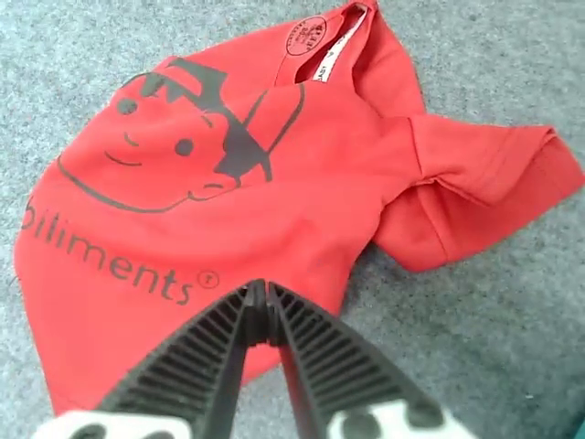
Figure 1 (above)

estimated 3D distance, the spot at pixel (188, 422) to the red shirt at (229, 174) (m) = 0.145
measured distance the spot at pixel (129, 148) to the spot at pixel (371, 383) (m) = 0.157
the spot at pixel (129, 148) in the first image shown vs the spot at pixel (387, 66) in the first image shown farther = spot at pixel (387, 66) in the first image shown
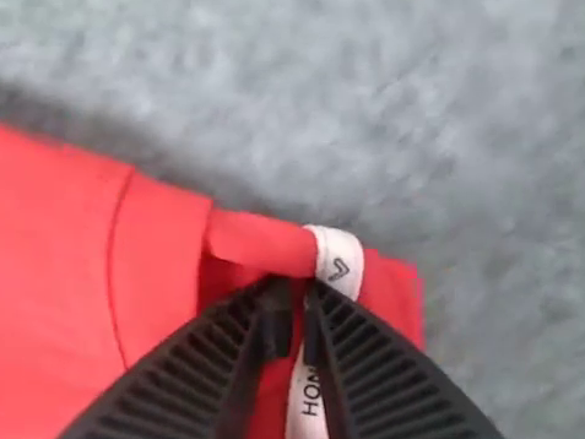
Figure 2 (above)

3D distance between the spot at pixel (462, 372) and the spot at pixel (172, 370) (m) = 0.067
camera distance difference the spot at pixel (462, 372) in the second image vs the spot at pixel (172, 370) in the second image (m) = 0.028
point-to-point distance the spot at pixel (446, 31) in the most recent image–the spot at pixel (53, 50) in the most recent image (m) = 0.079
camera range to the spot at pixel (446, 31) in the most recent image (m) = 0.110
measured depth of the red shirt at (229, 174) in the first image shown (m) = 0.208
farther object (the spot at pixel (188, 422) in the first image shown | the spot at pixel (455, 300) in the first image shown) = spot at pixel (455, 300) in the first image shown
